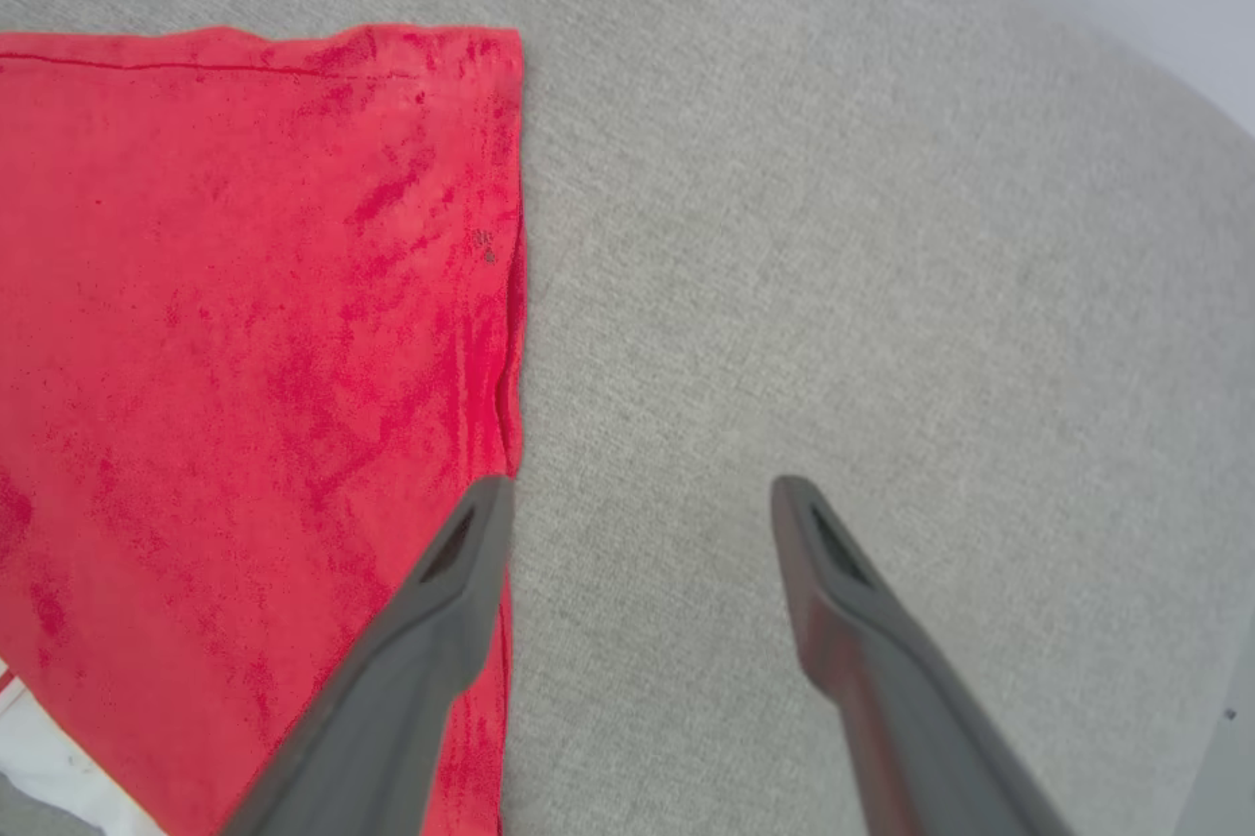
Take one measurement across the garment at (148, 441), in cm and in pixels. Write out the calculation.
True size ≈ 26.6 cm
Endpoints: (148, 38), (148, 816)
Apparent size = 816 - 38 = 778 px
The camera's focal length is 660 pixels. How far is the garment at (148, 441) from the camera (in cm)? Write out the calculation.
Distance from the camera = focal length · true size / apparent size = 660 · 26.6 / 778 = 22.6 cm
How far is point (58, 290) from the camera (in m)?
0.216
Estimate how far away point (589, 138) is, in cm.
24.3
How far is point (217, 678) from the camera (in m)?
0.216
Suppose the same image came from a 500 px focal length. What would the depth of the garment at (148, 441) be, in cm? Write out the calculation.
Distance from the camera = focal length · true size / apparent size = 500 · 26.6 / 778 = 17.1 cm
